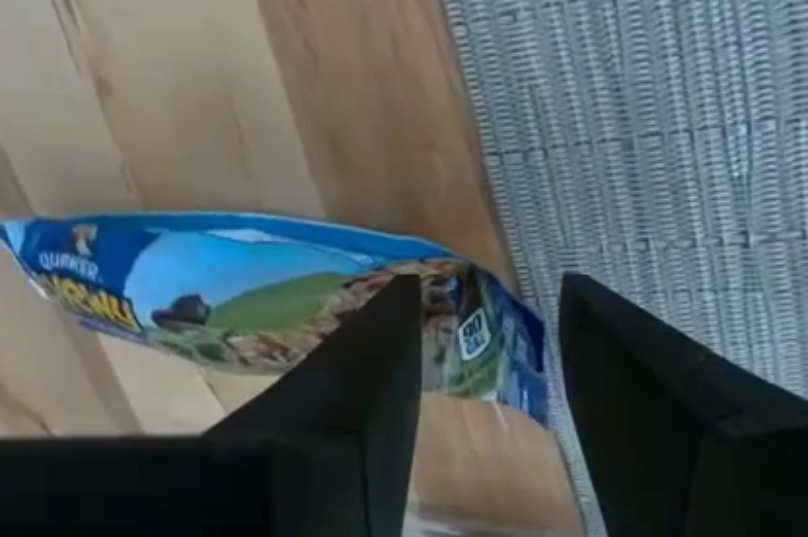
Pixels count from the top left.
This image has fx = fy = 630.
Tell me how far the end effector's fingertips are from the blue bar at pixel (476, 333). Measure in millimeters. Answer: Close to 11mm.
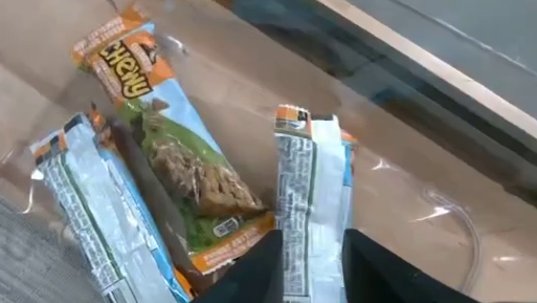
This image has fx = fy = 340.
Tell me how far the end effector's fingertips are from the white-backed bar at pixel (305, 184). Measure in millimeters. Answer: Close to 41mm.
